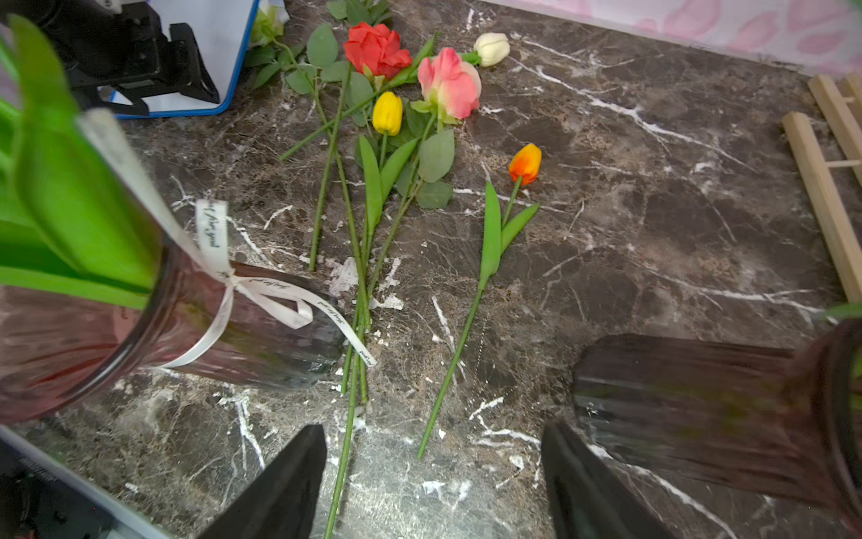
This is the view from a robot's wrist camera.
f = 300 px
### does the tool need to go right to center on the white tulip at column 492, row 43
Yes.

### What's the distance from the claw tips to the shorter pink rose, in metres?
0.365

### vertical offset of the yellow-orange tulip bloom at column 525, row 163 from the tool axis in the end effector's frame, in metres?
up 0.037

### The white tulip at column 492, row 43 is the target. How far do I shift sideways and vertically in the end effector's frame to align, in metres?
right 0.079, up 0.158

